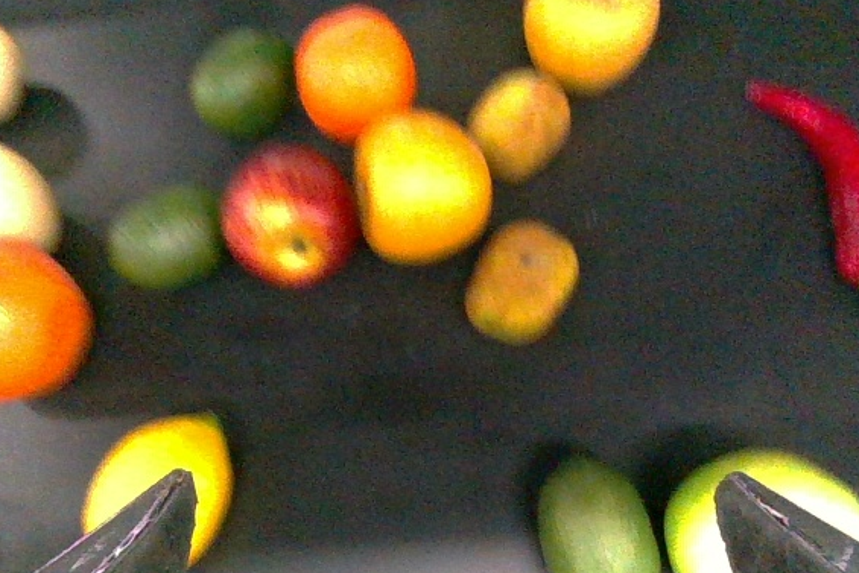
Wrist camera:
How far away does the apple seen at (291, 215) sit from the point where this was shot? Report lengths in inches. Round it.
12 inches

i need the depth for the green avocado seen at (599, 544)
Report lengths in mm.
253 millimetres

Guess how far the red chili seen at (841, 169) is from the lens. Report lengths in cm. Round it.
34 centimetres

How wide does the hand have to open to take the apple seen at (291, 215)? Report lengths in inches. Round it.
3 inches

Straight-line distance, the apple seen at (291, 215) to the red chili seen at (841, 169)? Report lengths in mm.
305 millimetres

